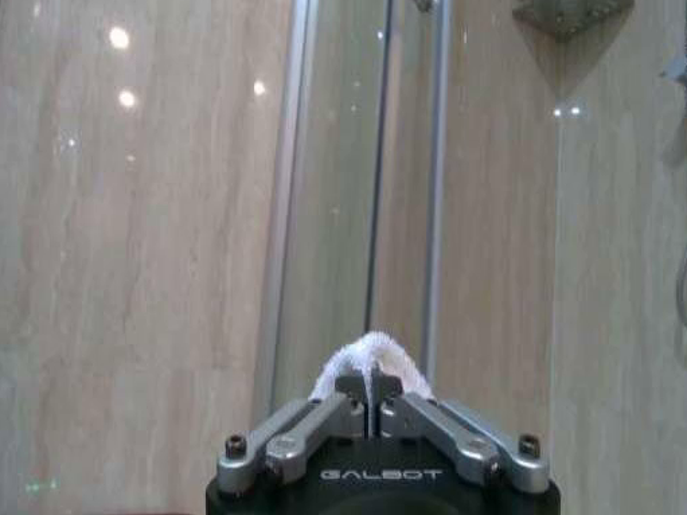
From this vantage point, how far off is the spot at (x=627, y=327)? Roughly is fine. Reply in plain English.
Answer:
About 1077 mm from the camera.
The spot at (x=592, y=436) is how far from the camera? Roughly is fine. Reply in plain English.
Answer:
It's about 1114 mm away.
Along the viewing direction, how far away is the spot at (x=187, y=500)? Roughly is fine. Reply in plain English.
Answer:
Somewhere near 829 mm.
